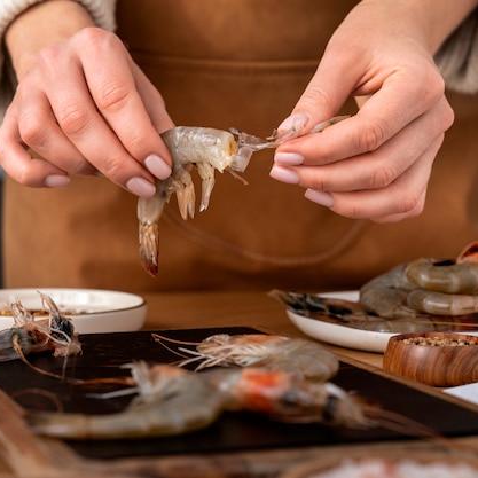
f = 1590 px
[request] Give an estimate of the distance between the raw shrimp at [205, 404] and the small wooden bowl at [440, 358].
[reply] 22.2 cm
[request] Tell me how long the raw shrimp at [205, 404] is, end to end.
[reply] 15.9 cm
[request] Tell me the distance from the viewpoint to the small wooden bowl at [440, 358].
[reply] 94.9 cm
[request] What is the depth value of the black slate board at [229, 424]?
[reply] 79.0 cm
